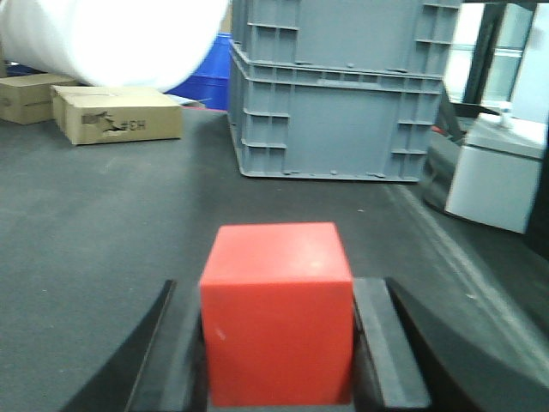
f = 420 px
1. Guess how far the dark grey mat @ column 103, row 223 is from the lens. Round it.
65 centimetres.
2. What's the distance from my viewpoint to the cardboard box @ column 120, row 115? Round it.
98 centimetres.
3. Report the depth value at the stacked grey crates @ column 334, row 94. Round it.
83 centimetres.
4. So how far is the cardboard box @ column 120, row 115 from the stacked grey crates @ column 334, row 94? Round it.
50 centimetres.
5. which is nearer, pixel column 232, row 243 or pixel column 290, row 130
Pixel column 232, row 243.
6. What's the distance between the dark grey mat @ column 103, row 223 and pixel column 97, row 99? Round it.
46 centimetres.
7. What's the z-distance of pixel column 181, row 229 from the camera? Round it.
65 centimetres.
